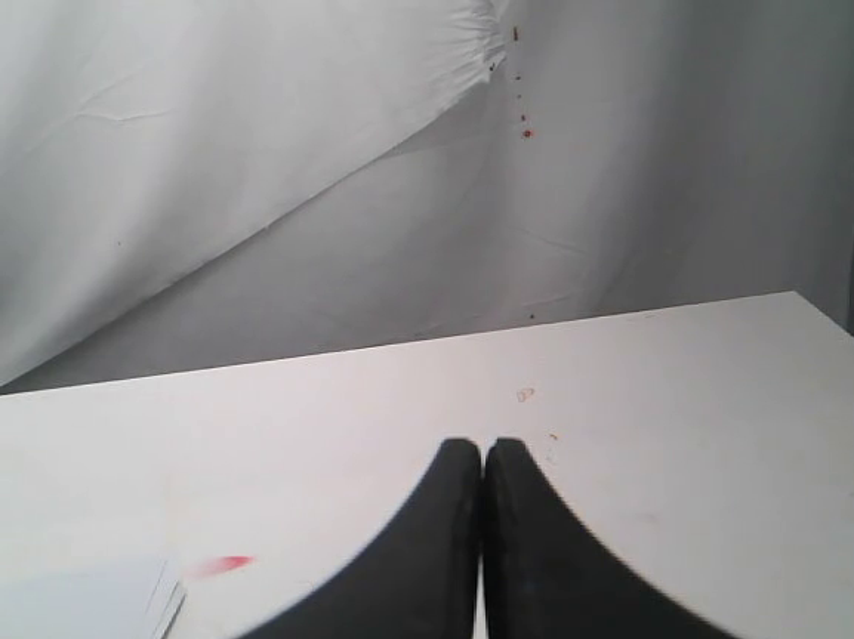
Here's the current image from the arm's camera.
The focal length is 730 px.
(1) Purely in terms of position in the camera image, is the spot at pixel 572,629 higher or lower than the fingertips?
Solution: lower
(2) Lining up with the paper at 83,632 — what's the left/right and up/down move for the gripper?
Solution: left by 20.9 centimeters, down by 22.2 centimeters
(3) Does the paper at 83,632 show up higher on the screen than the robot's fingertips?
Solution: no
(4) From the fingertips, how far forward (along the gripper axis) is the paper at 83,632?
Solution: approx. 21.7 centimeters
